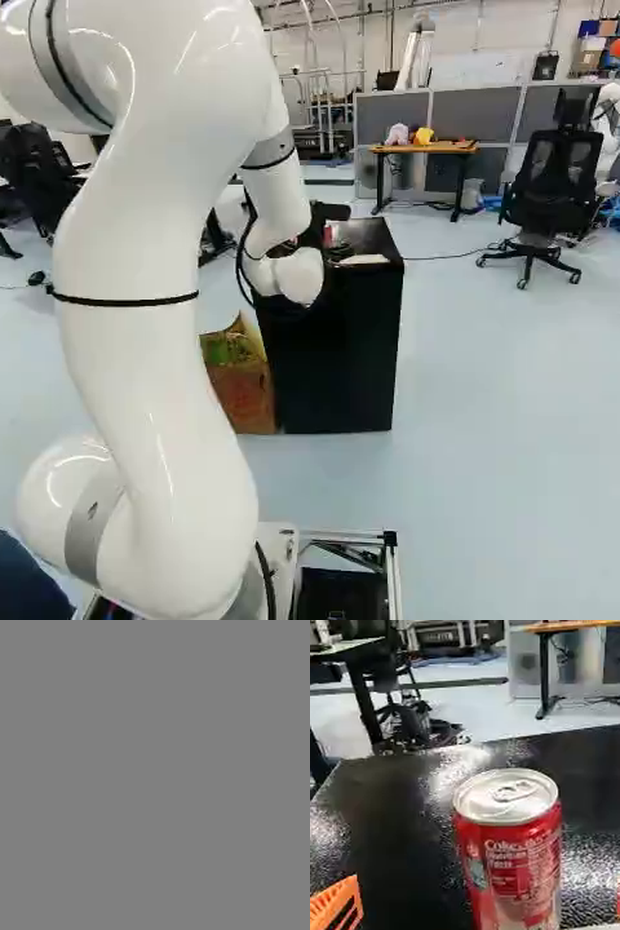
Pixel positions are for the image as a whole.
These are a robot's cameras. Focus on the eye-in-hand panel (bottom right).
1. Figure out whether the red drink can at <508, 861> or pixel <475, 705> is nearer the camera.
The red drink can at <508, 861>.
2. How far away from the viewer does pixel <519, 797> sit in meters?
Around 0.17 meters.
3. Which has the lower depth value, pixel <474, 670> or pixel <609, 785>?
Pixel <609, 785>.
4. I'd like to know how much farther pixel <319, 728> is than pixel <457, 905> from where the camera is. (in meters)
Around 3.38 meters.
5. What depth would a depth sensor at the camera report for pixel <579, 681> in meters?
Around 3.06 meters.
